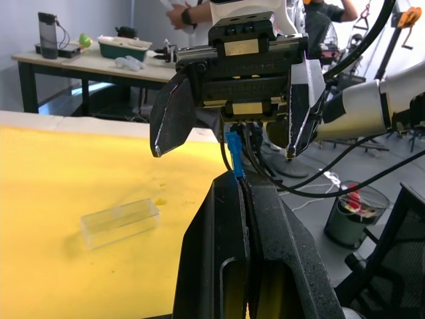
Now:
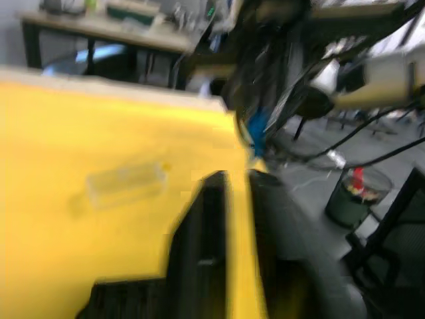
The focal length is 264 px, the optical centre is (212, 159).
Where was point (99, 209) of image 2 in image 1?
[94, 249]
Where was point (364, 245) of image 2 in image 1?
[364, 267]
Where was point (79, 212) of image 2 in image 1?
[74, 253]
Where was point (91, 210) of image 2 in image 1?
[86, 251]
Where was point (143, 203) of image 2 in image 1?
[137, 241]
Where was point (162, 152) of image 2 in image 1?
[156, 186]
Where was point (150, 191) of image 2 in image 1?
[144, 228]
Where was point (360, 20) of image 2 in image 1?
moved
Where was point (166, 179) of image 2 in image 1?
[160, 214]
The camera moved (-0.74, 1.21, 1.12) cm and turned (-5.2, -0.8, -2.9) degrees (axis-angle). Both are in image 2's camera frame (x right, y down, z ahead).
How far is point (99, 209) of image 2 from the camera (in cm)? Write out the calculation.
Match in image 1: (94, 249)
Lens distortion: small
Corrected for the turn = (94, 249) rotated by (5.2, 0.8, 2.9) degrees = (98, 217)
Parallax in y = 217 - 209 = 8 px, too small to triangulate
Depth by eye ≈ 29.7 cm
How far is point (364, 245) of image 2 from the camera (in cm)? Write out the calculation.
Match in image 1: (364, 267)
Lens distortion: small
Corrected for the turn = (364, 267) rotated by (5.2, 0.8, 2.9) degrees = (359, 248)
Parallax in x = 359 - 364 = -5 px, too small to triangulate
Depth by eye ≈ 68.0 cm
